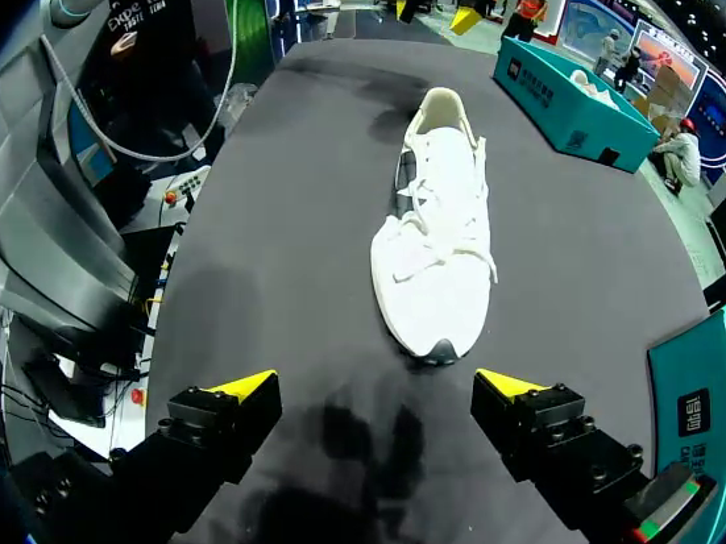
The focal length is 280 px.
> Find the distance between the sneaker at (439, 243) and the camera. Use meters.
~0.214 meters
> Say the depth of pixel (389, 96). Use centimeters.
~47.6 centimeters
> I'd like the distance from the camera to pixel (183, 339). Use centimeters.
~24.4 centimeters
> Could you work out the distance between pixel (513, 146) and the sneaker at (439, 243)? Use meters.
~0.338 meters
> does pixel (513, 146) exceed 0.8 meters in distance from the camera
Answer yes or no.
no
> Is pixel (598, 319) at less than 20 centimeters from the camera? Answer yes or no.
no
